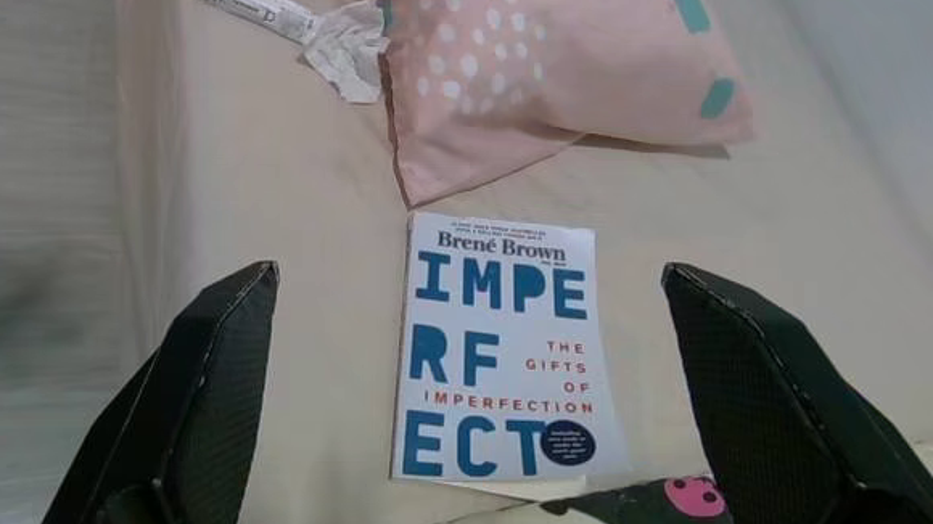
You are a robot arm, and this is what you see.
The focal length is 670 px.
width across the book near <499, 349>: 14.7 centimeters.
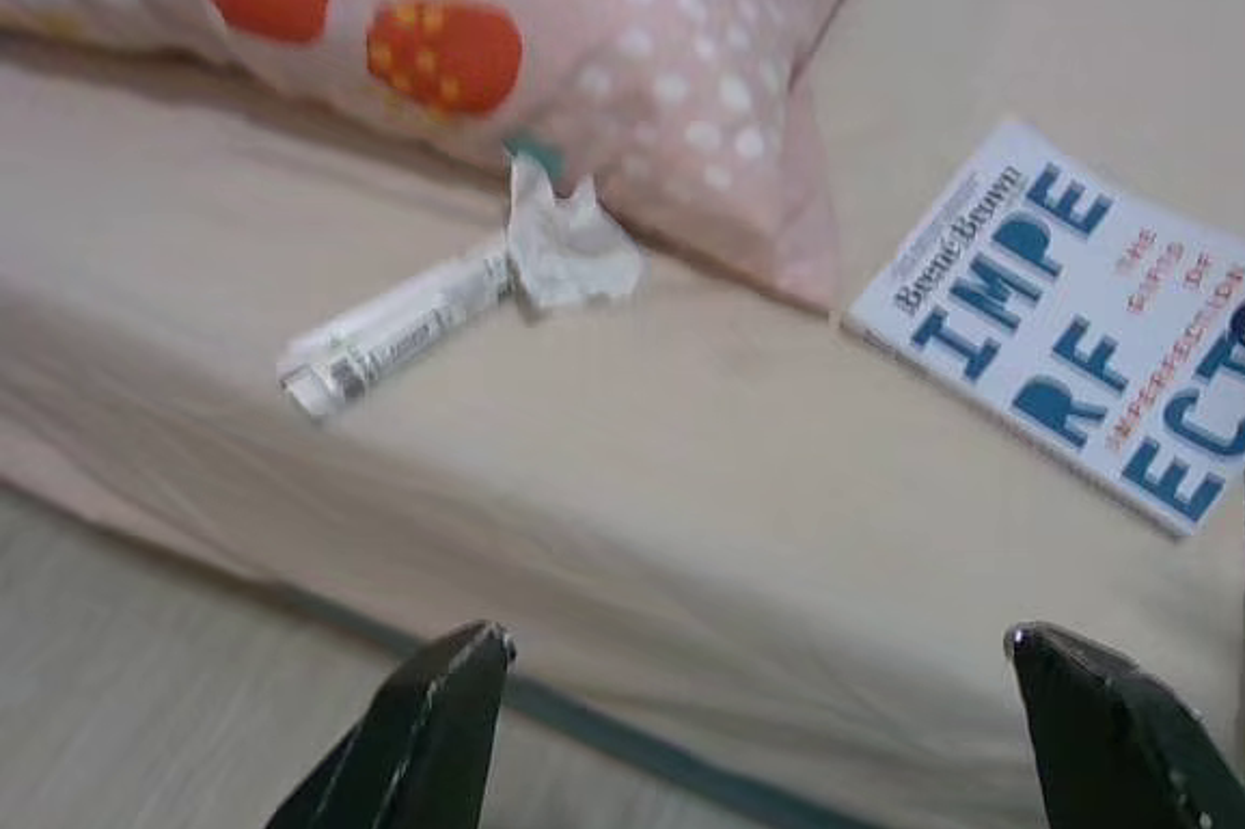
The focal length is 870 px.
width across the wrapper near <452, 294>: 3.7 centimeters.
